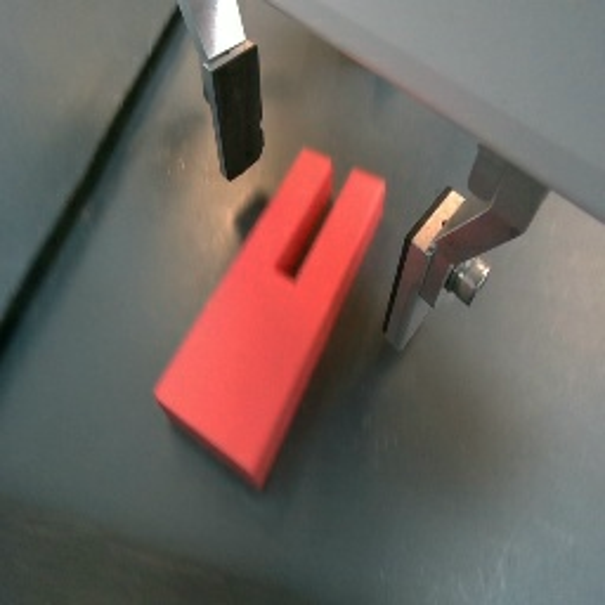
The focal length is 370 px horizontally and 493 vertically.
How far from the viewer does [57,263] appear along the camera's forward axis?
0.168 metres

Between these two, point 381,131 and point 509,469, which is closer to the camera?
point 509,469

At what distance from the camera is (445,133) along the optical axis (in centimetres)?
18.5

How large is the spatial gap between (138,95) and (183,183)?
0.230 feet

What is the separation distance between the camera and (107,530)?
0.116 metres

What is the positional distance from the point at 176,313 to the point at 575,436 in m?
0.145

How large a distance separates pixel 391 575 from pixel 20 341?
155mm

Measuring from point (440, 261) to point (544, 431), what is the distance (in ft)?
0.194

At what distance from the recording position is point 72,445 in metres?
0.130

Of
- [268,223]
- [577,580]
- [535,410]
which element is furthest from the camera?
[268,223]

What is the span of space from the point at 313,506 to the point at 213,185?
0.401 feet

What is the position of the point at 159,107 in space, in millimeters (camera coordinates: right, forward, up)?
(-79, 214, 86)

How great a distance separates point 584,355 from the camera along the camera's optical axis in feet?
0.421

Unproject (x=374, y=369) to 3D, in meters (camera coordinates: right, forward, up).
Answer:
(0.028, 0.133, -0.018)

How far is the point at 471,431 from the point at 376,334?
0.131 ft

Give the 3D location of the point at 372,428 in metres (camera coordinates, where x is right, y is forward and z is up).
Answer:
(0.026, 0.124, -0.032)

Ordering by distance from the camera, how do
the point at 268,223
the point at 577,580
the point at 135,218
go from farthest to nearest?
the point at 135,218
the point at 268,223
the point at 577,580

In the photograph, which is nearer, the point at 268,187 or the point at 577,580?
the point at 577,580

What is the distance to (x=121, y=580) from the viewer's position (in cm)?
9.4

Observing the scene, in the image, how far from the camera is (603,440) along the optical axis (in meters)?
0.116

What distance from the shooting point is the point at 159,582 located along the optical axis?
95mm

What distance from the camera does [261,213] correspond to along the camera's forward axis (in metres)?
0.171

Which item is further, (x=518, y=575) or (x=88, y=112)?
(x=88, y=112)
